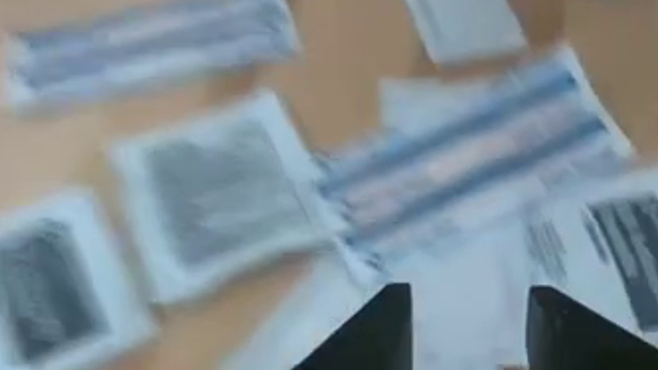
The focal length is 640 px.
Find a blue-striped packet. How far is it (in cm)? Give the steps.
Position in the image: (441, 179)
Edges: (344, 223), (601, 105)
Apparent size = √((601 - 344)² + (223 - 105)²) = 283 px
Actual size ≈ 8.5 cm
Depth = focal length × actual size / apparent size = 640 × 8.5 / 283 = 19.2 cm
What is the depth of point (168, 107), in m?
0.196
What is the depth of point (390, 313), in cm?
9.2
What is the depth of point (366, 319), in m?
0.090
